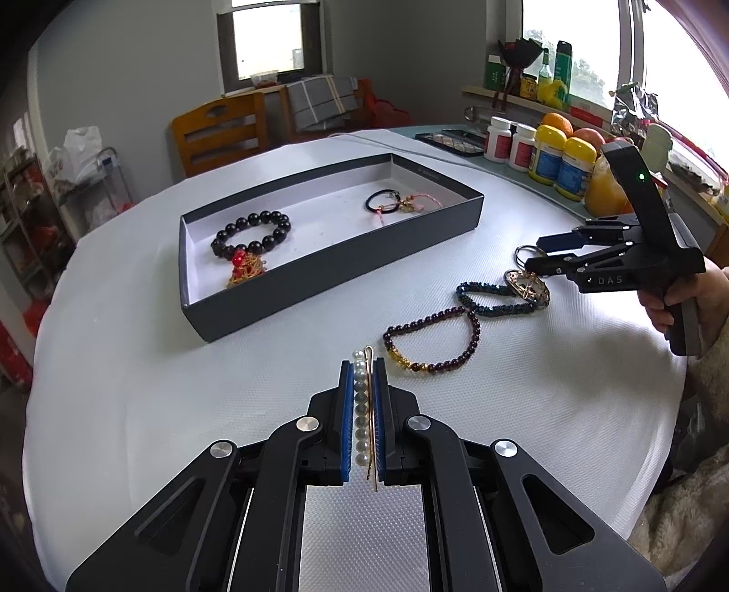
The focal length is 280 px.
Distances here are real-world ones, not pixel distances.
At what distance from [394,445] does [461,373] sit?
4.52 inches

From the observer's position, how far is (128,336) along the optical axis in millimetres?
195

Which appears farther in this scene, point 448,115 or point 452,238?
point 448,115

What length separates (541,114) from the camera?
64.1 centimetres

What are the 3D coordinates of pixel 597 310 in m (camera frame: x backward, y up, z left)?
(-0.202, -0.009, -0.224)

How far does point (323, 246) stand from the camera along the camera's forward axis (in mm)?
267

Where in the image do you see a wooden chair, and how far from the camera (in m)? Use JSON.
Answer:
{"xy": [219, 132], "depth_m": 0.918}

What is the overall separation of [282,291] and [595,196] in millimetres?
482

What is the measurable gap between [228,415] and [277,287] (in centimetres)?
9.6

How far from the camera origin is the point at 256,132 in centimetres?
96.9

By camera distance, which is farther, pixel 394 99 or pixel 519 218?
pixel 394 99

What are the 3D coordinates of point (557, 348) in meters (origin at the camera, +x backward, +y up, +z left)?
(-0.178, -0.037, -0.150)

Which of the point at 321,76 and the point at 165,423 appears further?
the point at 321,76

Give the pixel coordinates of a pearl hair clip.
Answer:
(361, 401)

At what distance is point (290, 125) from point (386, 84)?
533 millimetres

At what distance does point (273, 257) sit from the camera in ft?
0.839

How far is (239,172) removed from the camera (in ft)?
1.501

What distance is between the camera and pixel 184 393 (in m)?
0.162

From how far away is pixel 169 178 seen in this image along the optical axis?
964mm
